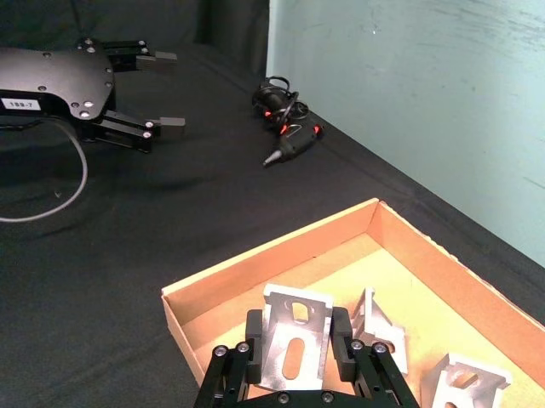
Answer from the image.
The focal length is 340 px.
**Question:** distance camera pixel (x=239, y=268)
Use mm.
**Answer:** approximately 234 mm

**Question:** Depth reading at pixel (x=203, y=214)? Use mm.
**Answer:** approximately 318 mm

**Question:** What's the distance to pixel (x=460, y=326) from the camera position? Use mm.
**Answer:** approximately 257 mm

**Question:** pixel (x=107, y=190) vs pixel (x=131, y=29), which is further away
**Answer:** pixel (x=131, y=29)

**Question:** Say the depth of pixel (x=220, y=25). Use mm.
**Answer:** approximately 831 mm

